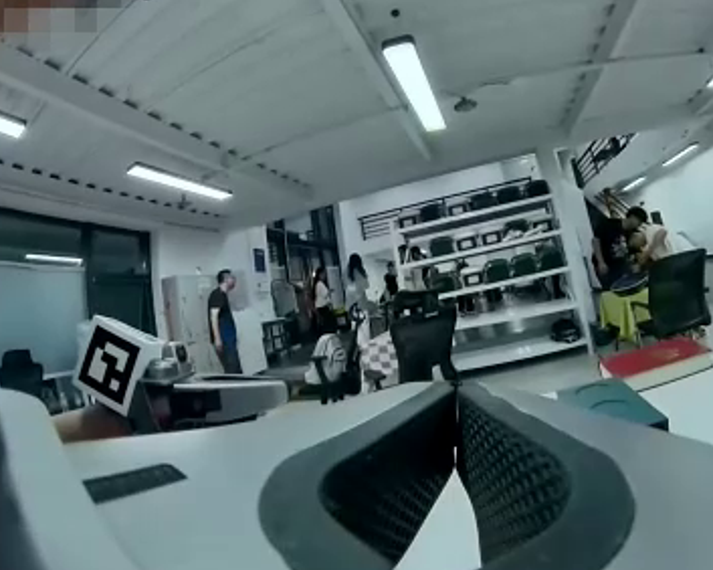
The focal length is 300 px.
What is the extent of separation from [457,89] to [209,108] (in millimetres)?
2258

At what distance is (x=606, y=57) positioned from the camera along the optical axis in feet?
5.056

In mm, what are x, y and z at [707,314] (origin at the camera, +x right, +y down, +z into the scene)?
(2458, 342, 1297)

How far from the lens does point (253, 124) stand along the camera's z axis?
2.838 m

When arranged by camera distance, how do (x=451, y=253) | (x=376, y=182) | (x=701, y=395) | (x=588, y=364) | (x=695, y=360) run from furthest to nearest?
(x=376, y=182), (x=451, y=253), (x=588, y=364), (x=695, y=360), (x=701, y=395)

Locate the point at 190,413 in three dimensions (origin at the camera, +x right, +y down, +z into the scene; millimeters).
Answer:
(-150, 114, 272)

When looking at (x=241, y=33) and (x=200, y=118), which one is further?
(x=200, y=118)

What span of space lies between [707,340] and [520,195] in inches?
103.34

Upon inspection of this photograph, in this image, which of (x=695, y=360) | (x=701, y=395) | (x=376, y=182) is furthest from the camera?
(x=376, y=182)

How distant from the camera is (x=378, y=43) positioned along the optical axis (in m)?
1.848

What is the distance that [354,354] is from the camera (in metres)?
3.102

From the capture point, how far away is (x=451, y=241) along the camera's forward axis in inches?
134.32

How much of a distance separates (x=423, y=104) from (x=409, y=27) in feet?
1.943

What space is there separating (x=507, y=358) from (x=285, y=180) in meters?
3.672

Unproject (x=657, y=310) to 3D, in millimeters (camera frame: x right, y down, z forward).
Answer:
(2071, 271, 1505)

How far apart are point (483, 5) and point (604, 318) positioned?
3.193 meters

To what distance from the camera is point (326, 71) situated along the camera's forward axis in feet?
7.096

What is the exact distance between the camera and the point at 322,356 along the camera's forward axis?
9.546 ft

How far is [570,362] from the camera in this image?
107.64 inches

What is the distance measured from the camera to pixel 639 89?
2077 millimetres

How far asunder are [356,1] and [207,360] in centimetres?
461.9

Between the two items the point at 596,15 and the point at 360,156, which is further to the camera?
the point at 360,156

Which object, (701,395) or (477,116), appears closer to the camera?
(701,395)
